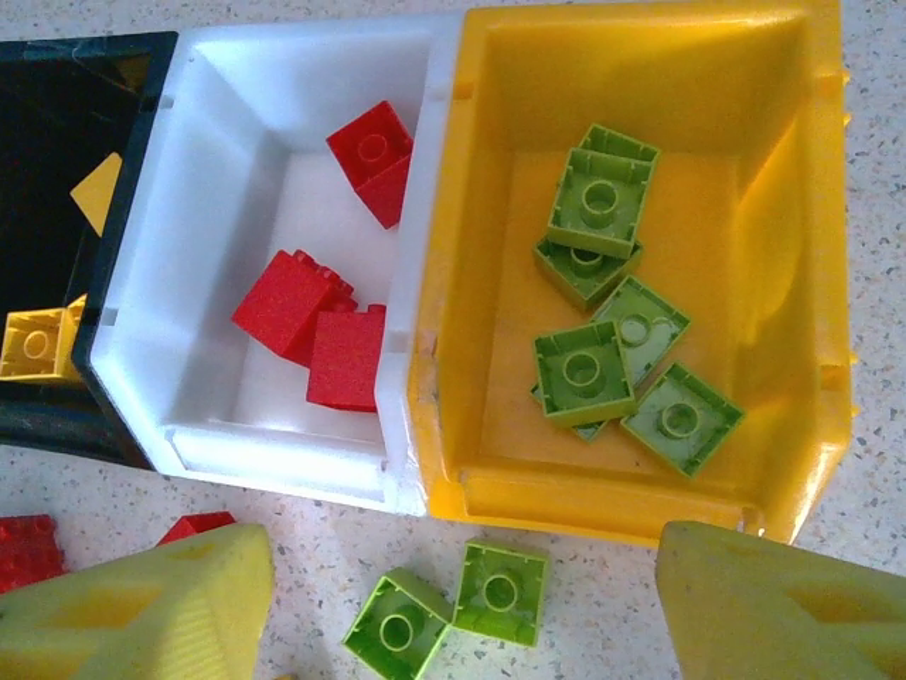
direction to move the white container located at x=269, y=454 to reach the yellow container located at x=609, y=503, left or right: right
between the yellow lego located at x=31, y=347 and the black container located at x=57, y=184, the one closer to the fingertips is the yellow lego.
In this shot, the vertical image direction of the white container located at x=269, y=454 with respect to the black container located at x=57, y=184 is down.
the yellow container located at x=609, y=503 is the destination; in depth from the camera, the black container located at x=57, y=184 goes closer
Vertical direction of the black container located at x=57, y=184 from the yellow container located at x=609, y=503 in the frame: up
